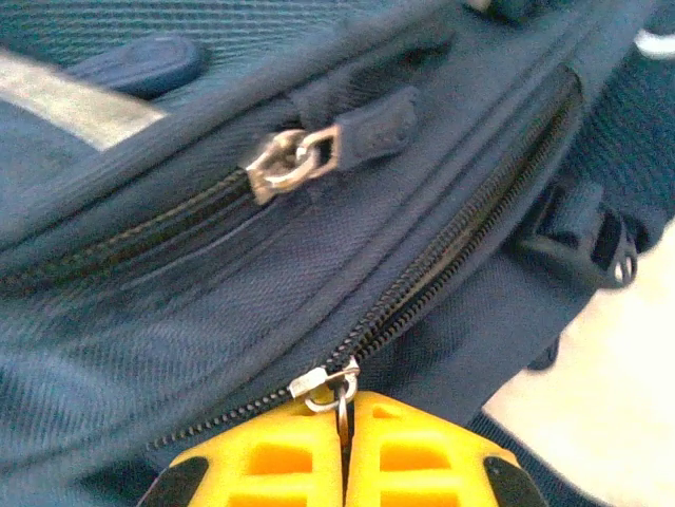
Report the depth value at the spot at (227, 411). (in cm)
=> 8.9 centimetres
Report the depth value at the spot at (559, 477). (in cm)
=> 15.4 centimetres
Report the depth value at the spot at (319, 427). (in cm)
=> 7.3 centimetres
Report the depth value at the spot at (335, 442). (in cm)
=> 6.9 centimetres
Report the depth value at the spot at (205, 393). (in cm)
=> 8.6 centimetres
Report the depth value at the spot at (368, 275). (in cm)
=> 9.6 centimetres
